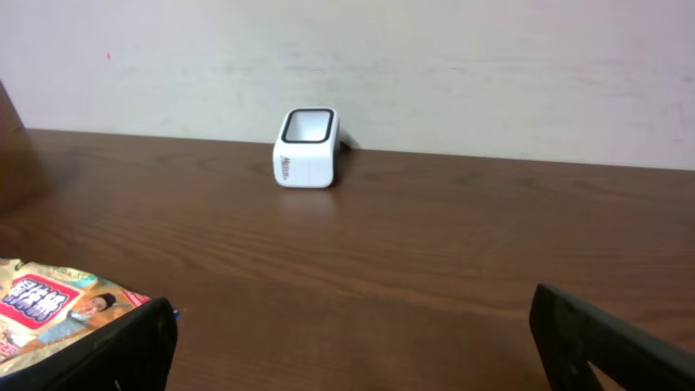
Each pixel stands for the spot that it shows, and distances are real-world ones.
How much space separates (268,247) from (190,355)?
142 millimetres

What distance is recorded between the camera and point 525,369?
0.258 meters

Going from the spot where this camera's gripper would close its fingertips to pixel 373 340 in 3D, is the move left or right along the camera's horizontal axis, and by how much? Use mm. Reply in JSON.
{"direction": "right", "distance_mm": 24}

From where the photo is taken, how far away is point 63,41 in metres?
0.700

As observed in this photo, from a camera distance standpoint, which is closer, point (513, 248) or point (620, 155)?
point (513, 248)

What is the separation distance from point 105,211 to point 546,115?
653 mm

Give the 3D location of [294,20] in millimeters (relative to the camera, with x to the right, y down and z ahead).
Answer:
(-78, -275, 556)

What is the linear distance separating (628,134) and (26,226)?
2.771 ft

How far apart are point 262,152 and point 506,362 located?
507 millimetres

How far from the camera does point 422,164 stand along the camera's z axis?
566 mm

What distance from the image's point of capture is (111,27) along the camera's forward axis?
2.142 ft

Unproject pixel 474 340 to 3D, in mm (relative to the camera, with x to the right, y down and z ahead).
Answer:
(104, 118, 282)

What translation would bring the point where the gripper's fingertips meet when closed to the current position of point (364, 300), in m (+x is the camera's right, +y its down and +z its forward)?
(0.019, 0.063, 0.230)

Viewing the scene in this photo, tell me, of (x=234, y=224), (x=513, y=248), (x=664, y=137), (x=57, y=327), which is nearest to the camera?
(x=57, y=327)

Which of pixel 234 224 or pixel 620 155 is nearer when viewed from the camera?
pixel 234 224

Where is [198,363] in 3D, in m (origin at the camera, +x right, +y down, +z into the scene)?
(-0.116, 0.134, 0.277)

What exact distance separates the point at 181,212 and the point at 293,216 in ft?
0.515

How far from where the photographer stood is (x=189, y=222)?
0.454 metres

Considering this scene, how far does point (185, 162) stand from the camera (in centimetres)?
62.5

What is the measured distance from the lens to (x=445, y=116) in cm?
56.4

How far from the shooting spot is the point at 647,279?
1.073 feet

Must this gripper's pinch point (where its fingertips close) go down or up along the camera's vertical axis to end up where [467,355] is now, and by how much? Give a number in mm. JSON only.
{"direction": "down", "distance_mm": 90}

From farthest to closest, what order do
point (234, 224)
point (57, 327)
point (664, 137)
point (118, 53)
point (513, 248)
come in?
point (118, 53) → point (664, 137) → point (234, 224) → point (513, 248) → point (57, 327)

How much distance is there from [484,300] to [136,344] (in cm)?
30.2

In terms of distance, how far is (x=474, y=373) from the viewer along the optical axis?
0.845ft

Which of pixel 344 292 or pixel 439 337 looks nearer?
pixel 439 337

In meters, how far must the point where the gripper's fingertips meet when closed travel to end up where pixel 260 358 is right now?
0.217
